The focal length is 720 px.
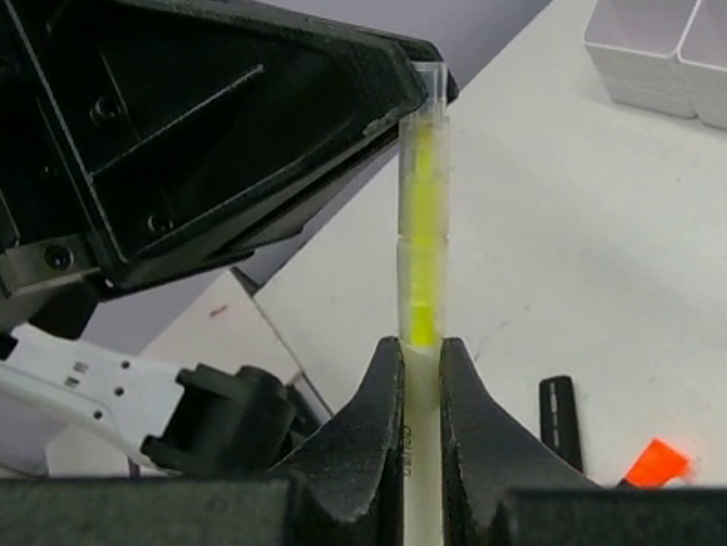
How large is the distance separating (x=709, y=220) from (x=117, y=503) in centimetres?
53.5

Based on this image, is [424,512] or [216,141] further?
[216,141]

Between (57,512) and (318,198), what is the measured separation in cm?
12.9

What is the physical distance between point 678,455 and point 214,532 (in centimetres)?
43.5

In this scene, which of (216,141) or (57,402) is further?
(57,402)

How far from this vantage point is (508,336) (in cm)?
54.4

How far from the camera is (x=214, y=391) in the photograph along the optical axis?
46.6cm

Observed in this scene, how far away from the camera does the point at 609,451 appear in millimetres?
451

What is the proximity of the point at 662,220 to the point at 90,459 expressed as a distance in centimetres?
57.8

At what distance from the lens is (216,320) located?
2.445ft

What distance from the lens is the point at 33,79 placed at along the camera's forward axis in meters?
0.168

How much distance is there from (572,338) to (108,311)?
1.529 feet

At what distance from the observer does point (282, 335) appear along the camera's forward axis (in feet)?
2.272

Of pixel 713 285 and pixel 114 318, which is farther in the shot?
pixel 114 318

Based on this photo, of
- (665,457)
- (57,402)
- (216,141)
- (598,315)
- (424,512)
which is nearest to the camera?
(424,512)

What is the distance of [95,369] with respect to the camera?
0.466 meters

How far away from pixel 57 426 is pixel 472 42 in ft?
1.973

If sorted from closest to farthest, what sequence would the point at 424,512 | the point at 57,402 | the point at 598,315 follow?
the point at 424,512 → the point at 57,402 → the point at 598,315

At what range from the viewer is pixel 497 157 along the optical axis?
2.173 feet

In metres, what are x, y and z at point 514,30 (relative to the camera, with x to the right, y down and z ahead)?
(0.172, -0.276, 0.798)

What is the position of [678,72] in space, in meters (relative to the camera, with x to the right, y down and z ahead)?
(0.236, -0.151, 0.513)

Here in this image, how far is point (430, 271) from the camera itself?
0.134 meters

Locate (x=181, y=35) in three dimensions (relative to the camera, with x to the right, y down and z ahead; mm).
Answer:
(-38, -50, 155)
